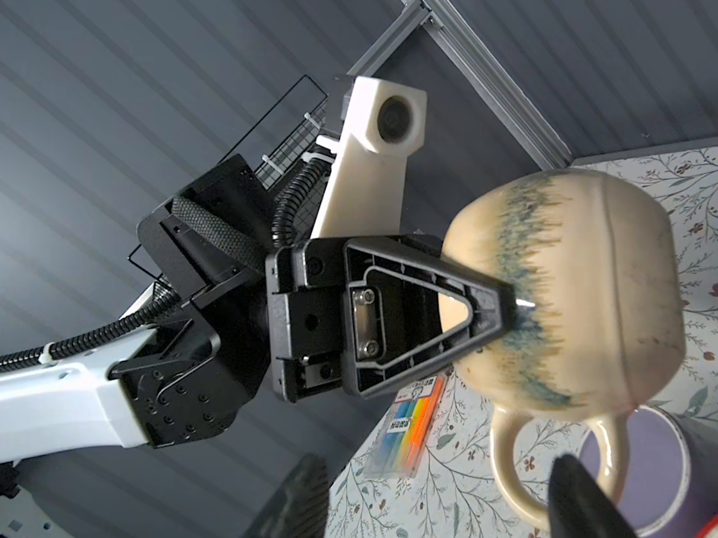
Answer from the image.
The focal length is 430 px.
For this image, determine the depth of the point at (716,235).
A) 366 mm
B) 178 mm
A
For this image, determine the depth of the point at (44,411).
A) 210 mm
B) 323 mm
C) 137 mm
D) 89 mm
B
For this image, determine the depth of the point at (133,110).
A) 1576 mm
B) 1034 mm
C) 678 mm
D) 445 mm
C
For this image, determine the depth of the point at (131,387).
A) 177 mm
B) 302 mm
B
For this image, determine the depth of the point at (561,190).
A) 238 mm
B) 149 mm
B
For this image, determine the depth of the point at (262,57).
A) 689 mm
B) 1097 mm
A
